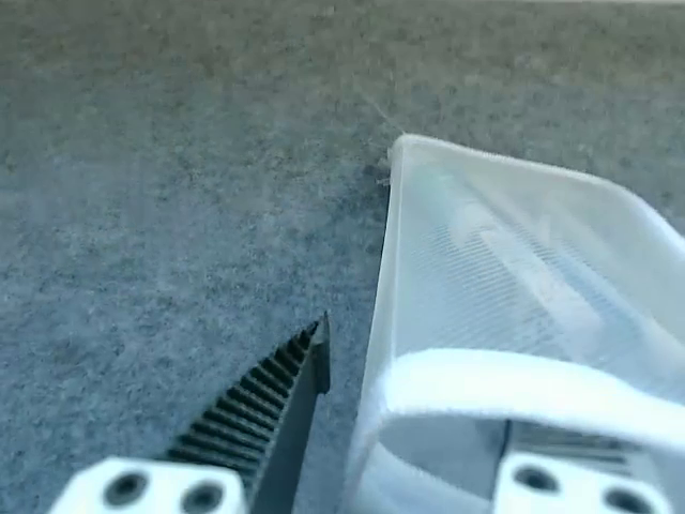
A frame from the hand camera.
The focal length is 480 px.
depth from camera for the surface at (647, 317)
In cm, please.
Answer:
roughly 20.3 centimetres
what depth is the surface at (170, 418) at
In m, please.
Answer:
roughly 0.197 metres
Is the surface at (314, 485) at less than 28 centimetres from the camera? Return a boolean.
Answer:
true
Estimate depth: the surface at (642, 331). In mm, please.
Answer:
roughly 198 millimetres
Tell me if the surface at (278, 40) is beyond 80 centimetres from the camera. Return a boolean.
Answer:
false
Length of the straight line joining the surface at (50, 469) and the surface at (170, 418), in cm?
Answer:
roughly 4.7 centimetres
